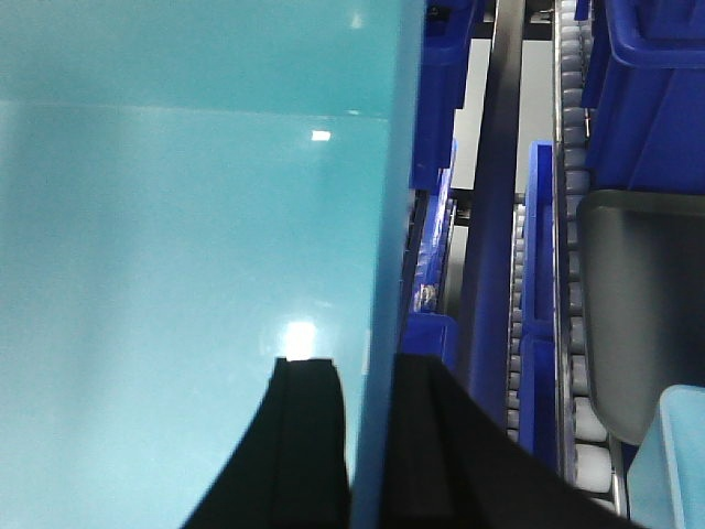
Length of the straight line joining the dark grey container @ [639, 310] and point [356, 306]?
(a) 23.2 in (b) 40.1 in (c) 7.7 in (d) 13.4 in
(d) 13.4 in
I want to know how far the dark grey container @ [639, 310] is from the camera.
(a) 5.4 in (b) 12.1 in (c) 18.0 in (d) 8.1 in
(c) 18.0 in
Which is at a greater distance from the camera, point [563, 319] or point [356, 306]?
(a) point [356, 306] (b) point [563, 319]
(b) point [563, 319]
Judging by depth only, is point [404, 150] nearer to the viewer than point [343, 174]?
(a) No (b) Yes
(b) Yes
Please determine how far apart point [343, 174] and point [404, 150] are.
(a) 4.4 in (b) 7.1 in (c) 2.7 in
(a) 4.4 in
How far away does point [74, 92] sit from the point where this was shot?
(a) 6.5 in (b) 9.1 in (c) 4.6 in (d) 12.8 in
(b) 9.1 in
